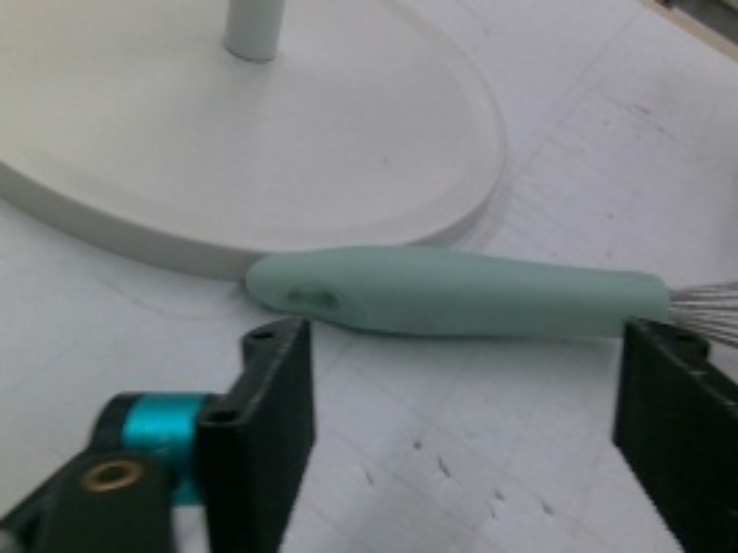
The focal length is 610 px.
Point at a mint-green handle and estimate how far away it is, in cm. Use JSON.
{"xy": [392, 289], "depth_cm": 16.6}
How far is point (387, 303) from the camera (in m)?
0.167
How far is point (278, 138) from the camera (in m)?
0.199
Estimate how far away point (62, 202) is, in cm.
15.7
